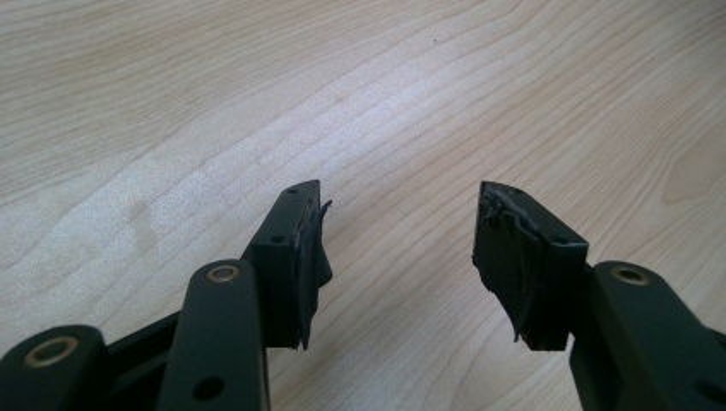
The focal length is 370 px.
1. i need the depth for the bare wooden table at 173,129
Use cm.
12.0
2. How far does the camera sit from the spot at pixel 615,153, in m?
0.176
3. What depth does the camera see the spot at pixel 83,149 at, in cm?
11.1
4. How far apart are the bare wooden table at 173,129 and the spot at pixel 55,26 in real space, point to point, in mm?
47
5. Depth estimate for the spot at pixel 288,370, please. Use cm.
11.6
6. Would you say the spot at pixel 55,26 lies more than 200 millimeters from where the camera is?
no
